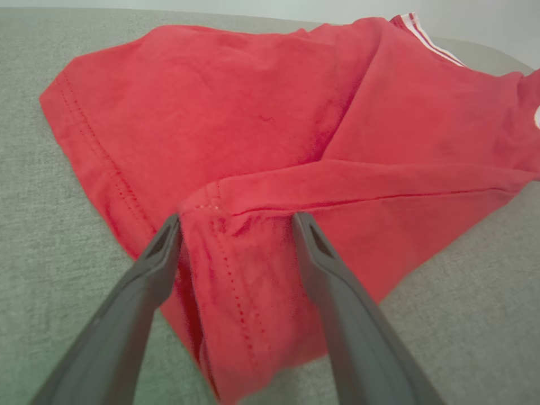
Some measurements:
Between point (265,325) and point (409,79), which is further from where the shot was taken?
point (409,79)
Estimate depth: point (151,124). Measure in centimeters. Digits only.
13.9
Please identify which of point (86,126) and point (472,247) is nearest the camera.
point (86,126)
